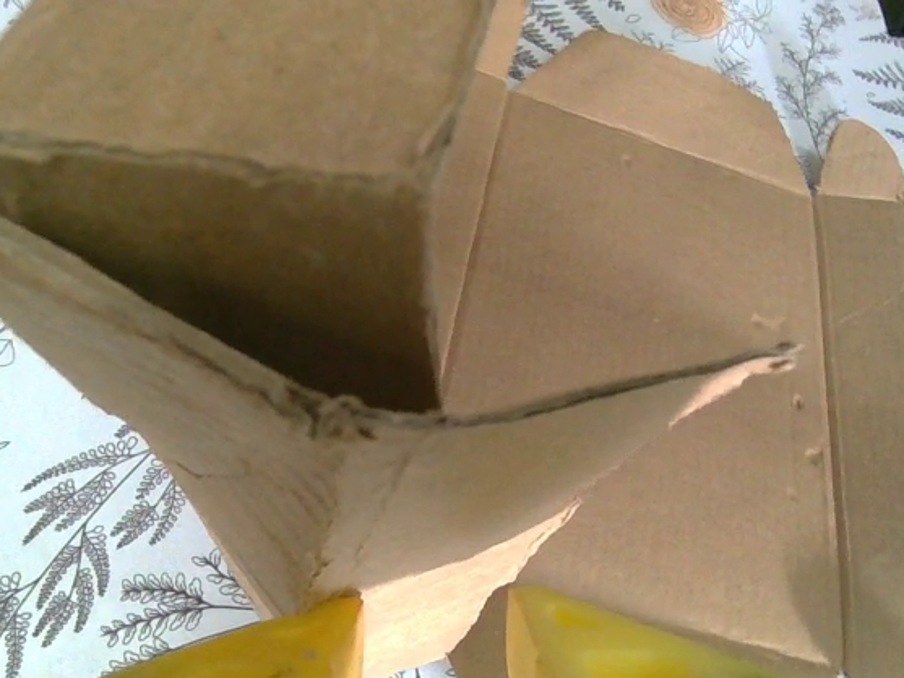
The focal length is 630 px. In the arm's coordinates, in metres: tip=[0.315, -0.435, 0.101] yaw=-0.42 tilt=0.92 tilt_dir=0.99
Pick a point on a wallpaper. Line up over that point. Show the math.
Wallpaper: at (60, 563)
Spot straight below the gripper: (369, 655)
Error right in the image ≈ -0.079 m
Error up in the image ≈ 0.020 m
Image right, in the arm's axes = (cos(yaw), sin(yaw)) = (cos(-0.42), sin(-0.42)) = (0.913, -0.408)
Image up, in the arm's axes = (-sin(yaw), cos(yaw)) = (0.408, 0.913)
Move = error right * image right + error up * image up = -0.079 * (0.913, -0.408) + 0.020 * (0.408, 0.913) = (-0.064, 0.050) m
New position = tip + move = (0.315, -0.435) + (-0.064, 0.050) = (0.251, -0.385) m
Distance to move = sqrt((-0.064)^2 + 0.050^2) = 0.081 m
Lined up already (within 0.02 m)? 0.081 >= 0.02, so no
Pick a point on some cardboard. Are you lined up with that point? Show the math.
Cardboard: at (766, 531)
Spot straight below the gripper: (369, 655)
Error right in the image ≈ 0.127 m
Error up in the image ≈ 0.037 m
Image right, in the arm's axes = (cos(yaw), sin(yaw)) = (cos(-0.42), sin(-0.42)) = (0.913, -0.408)
Image up, in the arm's axes = (-sin(yaw), cos(yaw)) = (0.408, 0.913)
Move = error right * image right + error up * image up = 0.127 * (0.913, -0.408) + 0.037 * (0.408, 0.913) = (0.131, -0.018) m
New position = tip + move = (0.315, -0.435) + (0.131, -0.018) = (0.446, -0.453) m
Distance to move = sqrt(0.131^2 + (-0.018)^2) = 0.132 m
Lined up (within 0.02 m)? 0.132 >= 0.02, so no
